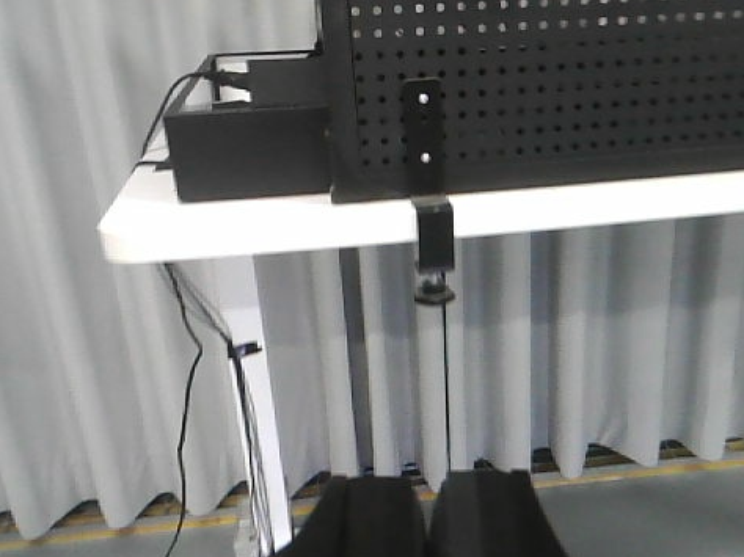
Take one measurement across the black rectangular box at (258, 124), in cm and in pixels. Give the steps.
Real span ≈ 12.8 cm
Opposite edges: (165, 130), (326, 120)
Span in the image = sqrt((326 - 165)^2 + (130 - 120)^2) = 161 px
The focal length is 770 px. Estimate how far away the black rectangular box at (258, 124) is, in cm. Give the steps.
Distance from the camera = focal length * real span / span in the image = 770 * 12.8 / 161 = 61.2 cm
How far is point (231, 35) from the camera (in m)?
1.269
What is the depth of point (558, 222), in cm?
64.1
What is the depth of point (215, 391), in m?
1.518
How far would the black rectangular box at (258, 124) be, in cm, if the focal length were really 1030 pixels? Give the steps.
Distance from the camera = focal length * real span / span in the image = 1030 * 12.8 / 161 = 81.9 cm
